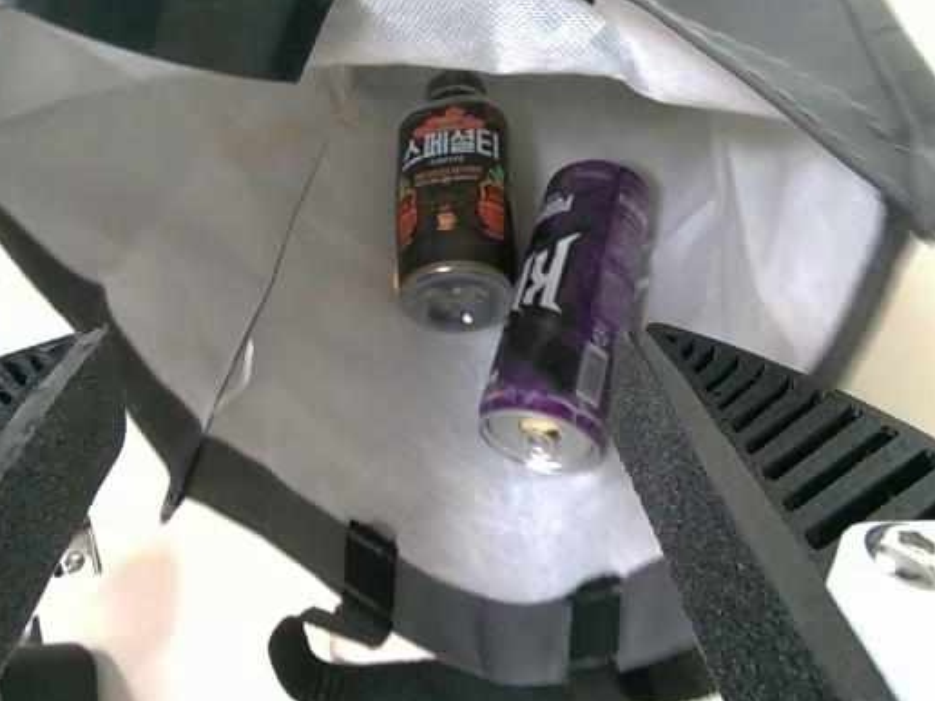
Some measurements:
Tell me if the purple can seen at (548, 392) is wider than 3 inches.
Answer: nope
